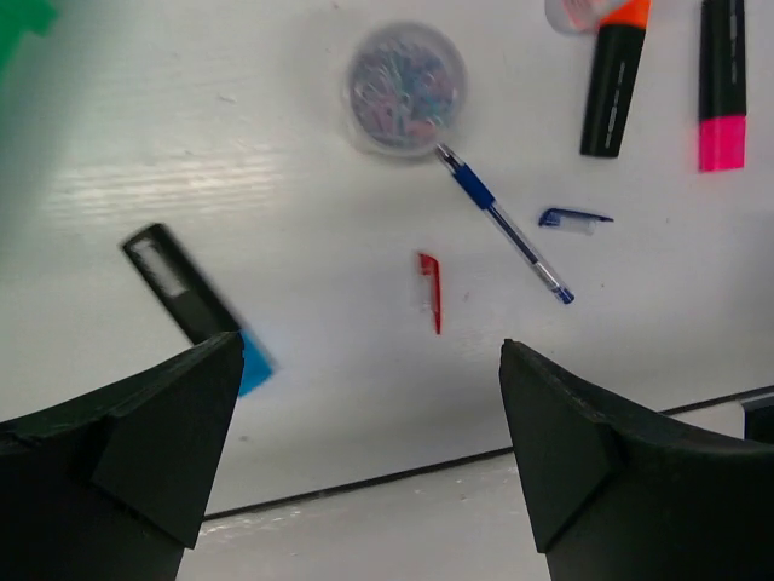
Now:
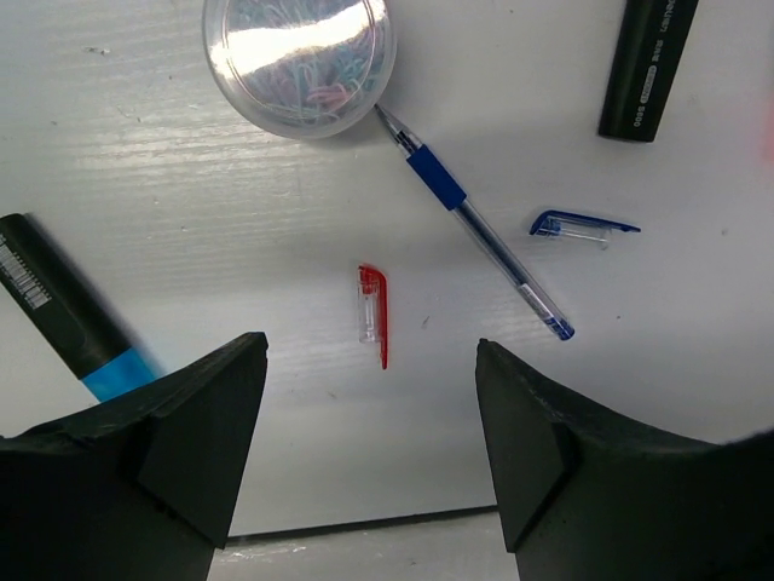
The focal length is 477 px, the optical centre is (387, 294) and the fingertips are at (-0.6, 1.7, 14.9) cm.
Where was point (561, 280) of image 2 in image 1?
[562, 258]
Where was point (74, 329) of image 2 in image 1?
[201, 313]
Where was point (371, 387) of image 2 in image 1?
[427, 351]
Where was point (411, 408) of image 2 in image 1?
[457, 366]
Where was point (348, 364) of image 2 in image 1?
[409, 333]
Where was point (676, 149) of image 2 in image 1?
[633, 163]
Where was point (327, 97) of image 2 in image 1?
[417, 127]
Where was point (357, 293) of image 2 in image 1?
[417, 275]
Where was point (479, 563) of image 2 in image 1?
[514, 490]
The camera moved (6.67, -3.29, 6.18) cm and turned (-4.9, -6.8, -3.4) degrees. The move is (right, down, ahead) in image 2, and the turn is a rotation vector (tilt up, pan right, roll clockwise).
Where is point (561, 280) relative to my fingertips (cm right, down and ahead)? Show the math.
Same point in image 1: (562, 258)
Lens distortion: small
Corrected for the turn = (562, 258) rotated by (4.9, 6.8, 3.4) degrees = (635, 226)
Parallax in x = 635 − 561 = 74 px
Pixels from centre = 635 − 387 = 248 px
Depth = (focal length × move right − pixels from centre × move ahead) ÷ parallax = (477 × 6.67 − 248 × 6.18) ÷ 74 = (3181.59 − 1532.64) ÷ 74 = 1648.95 ÷ 74 = 22.3 cm
Right of the camera = (x − centre x) × depth ÷ focal length = (561 − 387) × 22.3 ÷ 477 = 8.1 cm
Down from the camera = (y − centre y) × depth ÷ focal length = (280 − 294) × 22.3 ÷ 477 = -0.7 cm
From the fingertips = (right, down, depth) − fingertips = (8.1, -0.7, 22.3) − (-0.6, 1.7, 14.9) = (8.7, -2.4, 7.4) cm
Would the fingertips close on that exact spot? no
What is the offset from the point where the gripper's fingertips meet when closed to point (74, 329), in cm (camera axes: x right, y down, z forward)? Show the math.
Same point in image 1: (201, 313)
Lens distortion: small
Corrected for the turn = (201, 313) rotated by (4.9, 6.8, 3.4) degrees = (264, 263)
Parallax in x = 264 − 74 = 190 px
Pixels from centre = 264 − 387 = -123 px
Depth = (focal length × move right − pixels from centre × move ahead) ÷ parallax = (477 × 6.67 − (-123) × 6.18) ÷ 190 = (3181.59 − (-760.14)) ÷ 190 = 3941.73 ÷ 190 = 20.7 cm
Right of the camera ≈ -13.8 cm
Down from the camera ≈ 1.5 cm
From the fingertips = (right, down, depth) − fingertips = (-13.8, 1.5, 20.7) − (-0.6, 1.7, 14.9) = (-13.2, -0.2, 5.8) cm
Would the fingertips close on that exact spot? no
